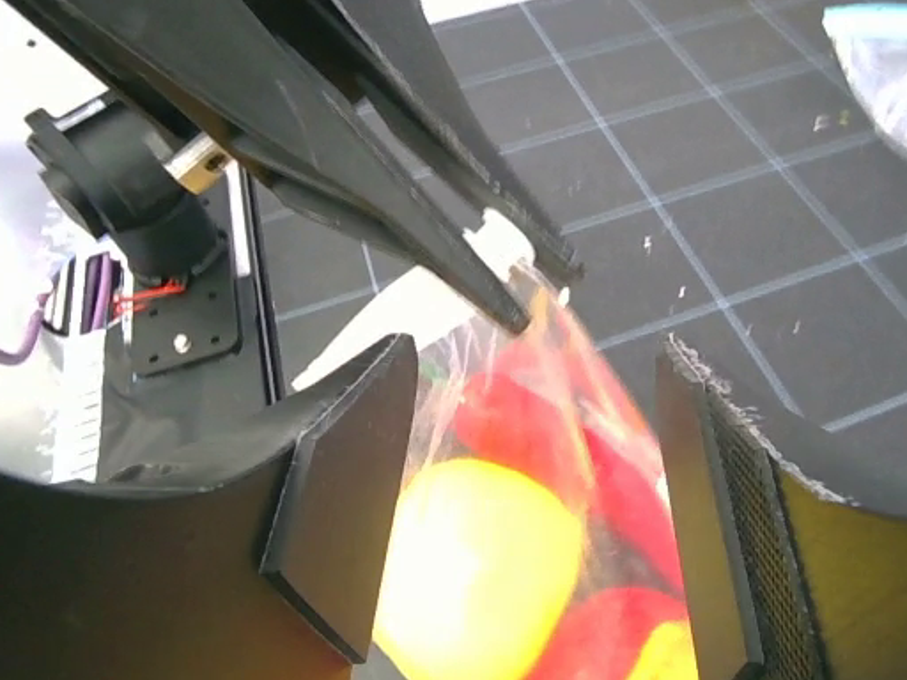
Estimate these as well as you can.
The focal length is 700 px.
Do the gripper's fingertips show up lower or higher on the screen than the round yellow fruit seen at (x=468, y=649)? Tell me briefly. In the image, the gripper's fingertips appear higher than the round yellow fruit seen at (x=468, y=649).
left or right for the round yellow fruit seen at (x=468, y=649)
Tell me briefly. I'd say left.
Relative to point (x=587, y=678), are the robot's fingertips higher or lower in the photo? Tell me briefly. In the photo, the robot's fingertips appear higher than point (x=587, y=678).
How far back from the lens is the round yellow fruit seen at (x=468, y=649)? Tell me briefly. Estimated at 21 cm.
